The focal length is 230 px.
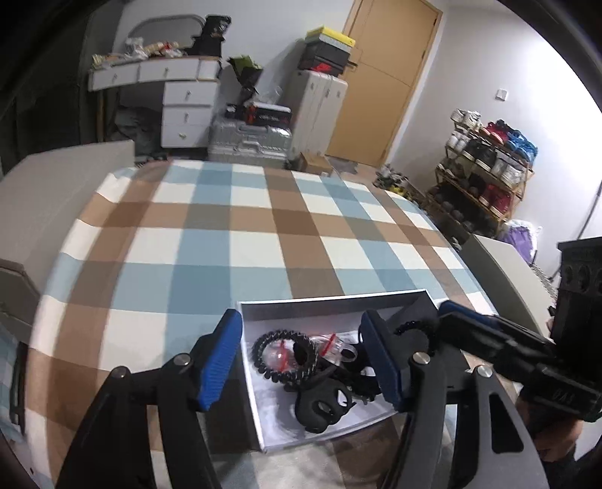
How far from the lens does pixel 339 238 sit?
34.7cm

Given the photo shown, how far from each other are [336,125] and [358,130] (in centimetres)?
22.9

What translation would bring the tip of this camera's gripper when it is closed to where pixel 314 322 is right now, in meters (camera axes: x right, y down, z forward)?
(0.011, 0.020, 0.058)

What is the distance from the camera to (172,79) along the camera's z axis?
909 mm

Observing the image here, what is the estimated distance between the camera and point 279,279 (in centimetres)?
25.6

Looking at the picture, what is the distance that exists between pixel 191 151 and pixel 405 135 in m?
2.031

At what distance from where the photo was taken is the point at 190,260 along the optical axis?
23.8 cm

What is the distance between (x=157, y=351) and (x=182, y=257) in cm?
11.4

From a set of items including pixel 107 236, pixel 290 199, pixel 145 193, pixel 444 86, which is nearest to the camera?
pixel 107 236

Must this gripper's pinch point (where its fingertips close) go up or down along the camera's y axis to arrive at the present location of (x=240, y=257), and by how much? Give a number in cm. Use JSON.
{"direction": "up", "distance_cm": 3.4}

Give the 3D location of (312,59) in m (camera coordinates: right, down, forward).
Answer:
(0.073, -1.328, 1.130)

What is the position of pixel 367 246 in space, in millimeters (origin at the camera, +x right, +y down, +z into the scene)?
(102, -16, 351)

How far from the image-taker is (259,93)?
1.484 metres

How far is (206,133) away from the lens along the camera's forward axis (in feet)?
4.142

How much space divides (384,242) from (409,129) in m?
2.251

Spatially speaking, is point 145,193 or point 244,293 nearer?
point 244,293

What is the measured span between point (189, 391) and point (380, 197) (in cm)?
55.0

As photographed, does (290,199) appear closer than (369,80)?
Yes

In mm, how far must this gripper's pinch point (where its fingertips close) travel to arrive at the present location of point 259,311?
39

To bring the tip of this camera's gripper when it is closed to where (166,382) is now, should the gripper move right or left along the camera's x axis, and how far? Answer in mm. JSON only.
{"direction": "left", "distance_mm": 46}

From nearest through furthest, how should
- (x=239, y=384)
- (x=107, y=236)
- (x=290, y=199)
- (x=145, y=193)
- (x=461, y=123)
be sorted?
(x=239, y=384), (x=107, y=236), (x=145, y=193), (x=290, y=199), (x=461, y=123)

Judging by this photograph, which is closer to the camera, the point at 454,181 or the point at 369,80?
the point at 454,181

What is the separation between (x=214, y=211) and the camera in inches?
12.37

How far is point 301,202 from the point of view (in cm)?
39.3

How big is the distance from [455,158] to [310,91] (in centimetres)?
114.8

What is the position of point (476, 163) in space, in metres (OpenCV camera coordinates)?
(1.100, -0.586, 1.056)

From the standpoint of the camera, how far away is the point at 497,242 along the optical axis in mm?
488
